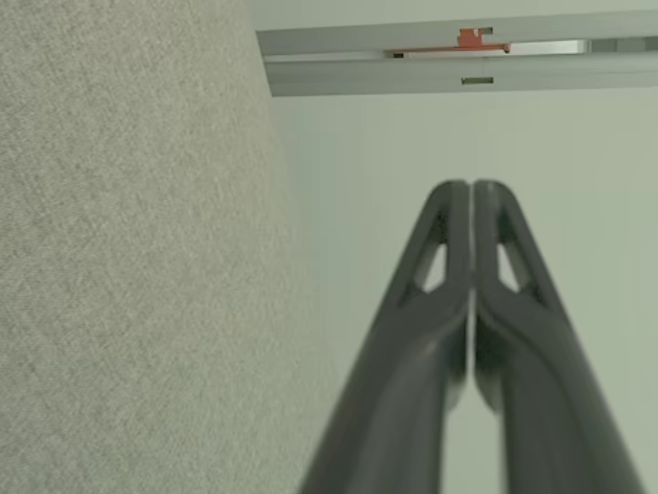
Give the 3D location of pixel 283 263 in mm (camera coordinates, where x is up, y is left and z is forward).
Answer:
(-10, 27, 444)

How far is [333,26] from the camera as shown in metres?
0.714

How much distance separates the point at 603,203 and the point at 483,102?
0.187m

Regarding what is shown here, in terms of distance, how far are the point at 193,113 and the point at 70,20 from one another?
91 mm

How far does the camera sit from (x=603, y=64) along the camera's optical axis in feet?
2.175

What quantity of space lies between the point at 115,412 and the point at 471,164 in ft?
1.874

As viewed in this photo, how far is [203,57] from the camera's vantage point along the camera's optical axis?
33.4cm

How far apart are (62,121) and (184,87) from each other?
8.7 cm

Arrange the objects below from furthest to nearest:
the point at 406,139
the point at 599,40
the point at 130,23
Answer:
the point at 406,139
the point at 599,40
the point at 130,23

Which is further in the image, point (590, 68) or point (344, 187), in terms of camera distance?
point (344, 187)

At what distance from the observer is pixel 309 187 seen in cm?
83.8

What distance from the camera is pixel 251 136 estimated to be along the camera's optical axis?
40.1 cm

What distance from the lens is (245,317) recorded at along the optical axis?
1.262 feet

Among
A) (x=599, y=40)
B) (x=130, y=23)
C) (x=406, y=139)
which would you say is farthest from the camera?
(x=406, y=139)

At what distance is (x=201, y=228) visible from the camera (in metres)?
0.334

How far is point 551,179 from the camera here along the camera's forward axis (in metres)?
0.757

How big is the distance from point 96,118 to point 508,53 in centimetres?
53.1

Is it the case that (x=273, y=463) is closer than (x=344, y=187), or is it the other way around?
(x=273, y=463)

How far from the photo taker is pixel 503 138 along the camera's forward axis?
743 mm

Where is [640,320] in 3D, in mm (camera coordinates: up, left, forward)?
(-97, -394, 841)

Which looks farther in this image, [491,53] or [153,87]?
[491,53]

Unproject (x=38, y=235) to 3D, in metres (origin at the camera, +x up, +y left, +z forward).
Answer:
(0.004, 0.088, 0.230)

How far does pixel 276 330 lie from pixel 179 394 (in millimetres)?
117
